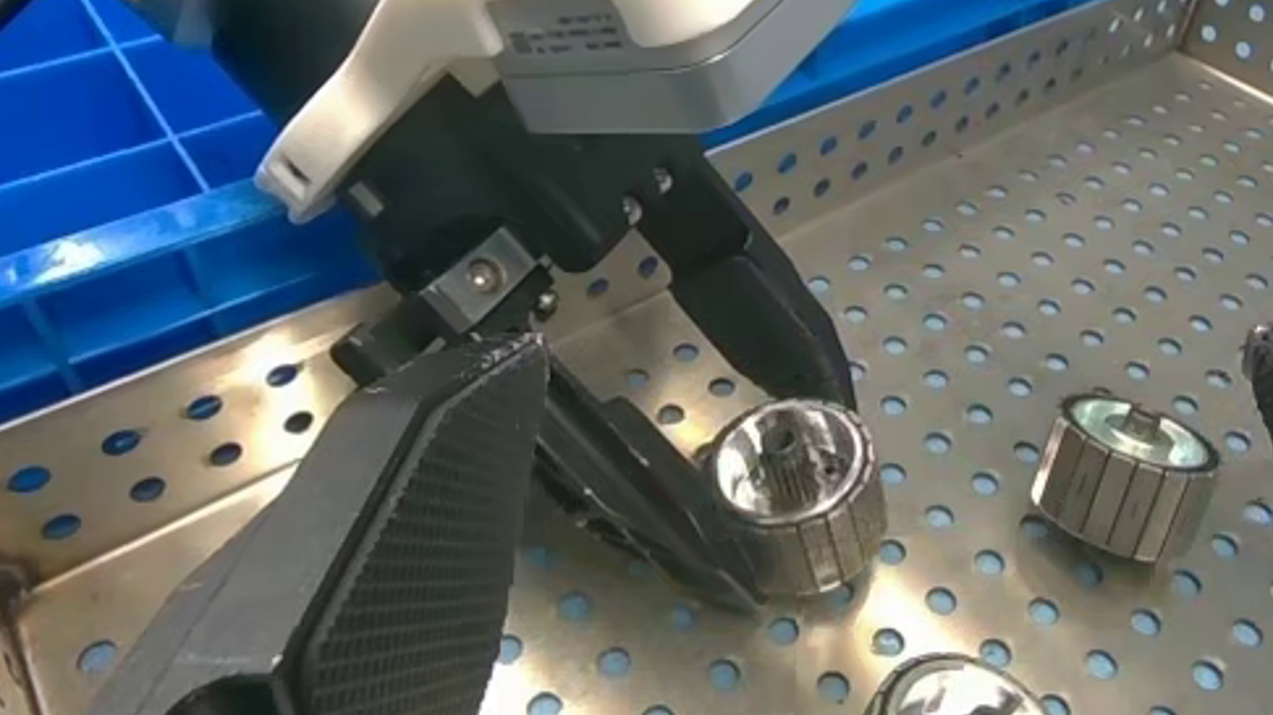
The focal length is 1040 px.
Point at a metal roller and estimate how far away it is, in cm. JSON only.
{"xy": [1125, 477], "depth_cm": 21.5}
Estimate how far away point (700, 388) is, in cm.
26.1
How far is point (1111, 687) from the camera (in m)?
0.21
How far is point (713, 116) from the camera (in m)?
0.14
